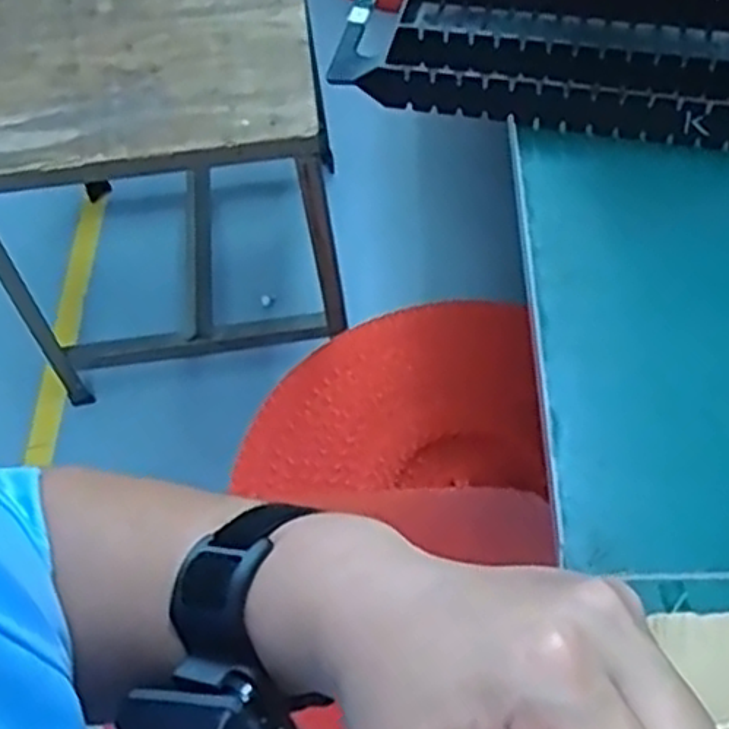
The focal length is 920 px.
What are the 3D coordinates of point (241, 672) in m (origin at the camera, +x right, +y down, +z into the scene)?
(-0.040, 0.101, 0.306)

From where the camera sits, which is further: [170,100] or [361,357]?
[361,357]

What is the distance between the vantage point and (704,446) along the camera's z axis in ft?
1.396

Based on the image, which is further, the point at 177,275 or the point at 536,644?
the point at 177,275

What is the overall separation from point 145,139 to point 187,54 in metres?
0.118

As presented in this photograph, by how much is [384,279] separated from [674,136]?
926 mm

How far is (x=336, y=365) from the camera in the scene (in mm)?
1099

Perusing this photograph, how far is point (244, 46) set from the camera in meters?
0.993

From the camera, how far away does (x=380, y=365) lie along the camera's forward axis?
3.559 feet

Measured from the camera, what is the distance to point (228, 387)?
1307mm

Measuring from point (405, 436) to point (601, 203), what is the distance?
0.575 metres

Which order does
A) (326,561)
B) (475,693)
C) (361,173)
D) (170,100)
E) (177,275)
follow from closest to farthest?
(475,693) < (326,561) < (170,100) < (361,173) < (177,275)

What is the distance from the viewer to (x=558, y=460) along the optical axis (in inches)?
16.61

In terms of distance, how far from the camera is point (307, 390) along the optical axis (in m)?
1.090

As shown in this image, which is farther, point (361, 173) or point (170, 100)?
point (361, 173)

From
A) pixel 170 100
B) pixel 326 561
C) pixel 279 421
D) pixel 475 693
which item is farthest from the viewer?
pixel 279 421

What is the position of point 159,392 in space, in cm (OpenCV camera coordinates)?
(-29.2, 3.9, 131.7)

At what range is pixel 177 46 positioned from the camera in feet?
3.340

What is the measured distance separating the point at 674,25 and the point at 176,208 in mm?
1031

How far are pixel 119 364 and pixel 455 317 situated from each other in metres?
0.486

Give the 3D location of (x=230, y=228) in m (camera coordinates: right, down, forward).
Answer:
(-0.219, -0.222, 1.492)

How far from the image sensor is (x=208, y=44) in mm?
1001

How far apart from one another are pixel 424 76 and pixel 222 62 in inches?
20.62
